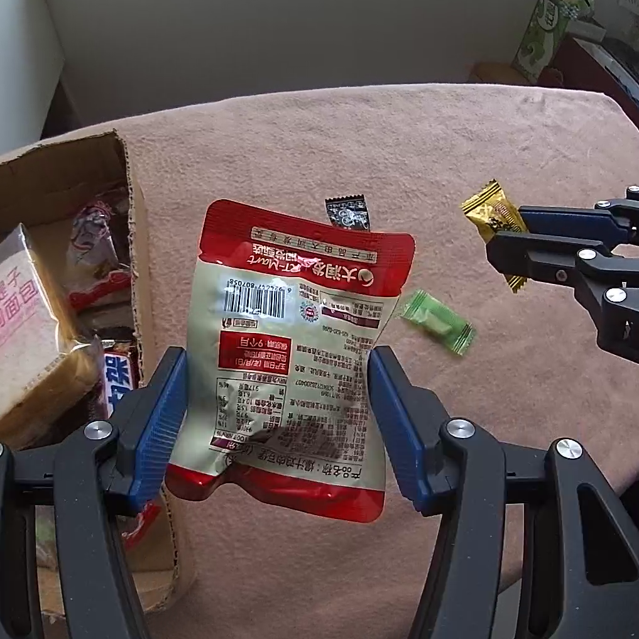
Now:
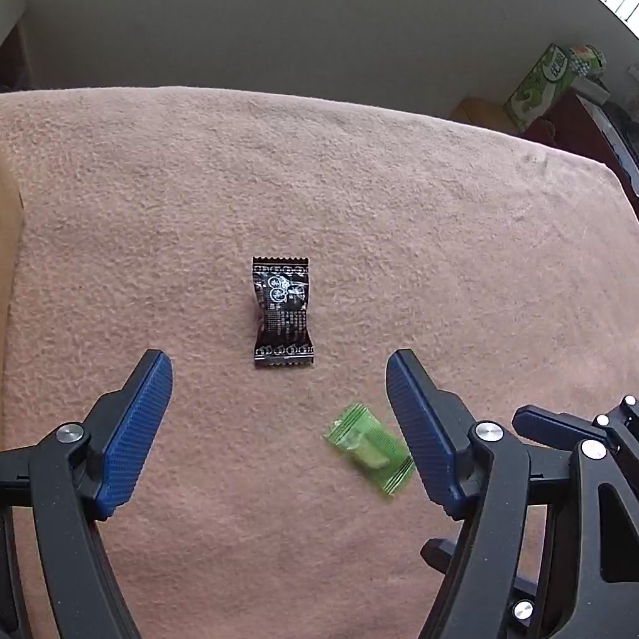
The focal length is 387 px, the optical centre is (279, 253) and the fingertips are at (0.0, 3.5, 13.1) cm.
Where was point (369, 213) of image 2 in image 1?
[401, 161]
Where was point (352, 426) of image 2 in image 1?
[419, 306]
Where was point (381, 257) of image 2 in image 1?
[417, 190]
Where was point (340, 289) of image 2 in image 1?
[391, 214]
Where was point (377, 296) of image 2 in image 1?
[419, 216]
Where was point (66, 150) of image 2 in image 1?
[165, 155]
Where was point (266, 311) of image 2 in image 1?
[342, 232]
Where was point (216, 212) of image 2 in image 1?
[291, 177]
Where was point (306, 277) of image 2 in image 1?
[365, 208]
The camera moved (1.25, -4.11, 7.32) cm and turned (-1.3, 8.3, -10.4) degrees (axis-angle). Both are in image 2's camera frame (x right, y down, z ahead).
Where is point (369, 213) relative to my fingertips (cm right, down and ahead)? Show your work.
In image 1: (401, 161)
Lens distortion: too large to triangulate
Estimated depth ≈ 23.1 cm
Right of the camera = (x − centre x) × depth / focal length = (369 − 279) × 23.1 / 387 = 5.4 cm
Down from the camera = (y − centre y) × depth / focal length = (213 − 253) × 23.1 / 387 = -2.4 cm
Offset = (right, down, depth) − fingertips = (5.4, -2.4, 23.1) − (0.0, 3.5, 13.1) = (5.4, -5.9, 10.0) cm
Between the fingers? no
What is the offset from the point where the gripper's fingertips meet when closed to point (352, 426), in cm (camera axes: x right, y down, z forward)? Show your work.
In image 1: (419, 306)
Lens distortion: too large to triangulate
Estimated depth ≈ 16.6 cm
Right of the camera ≈ 3.4 cm
Down from the camera ≈ 8.1 cm
Offset = (right, down, depth) − fingertips = (3.4, 8.1, 16.6) − (0.0, 3.5, 13.1) = (3.4, 4.6, 3.5) cm
Between the fingers? no
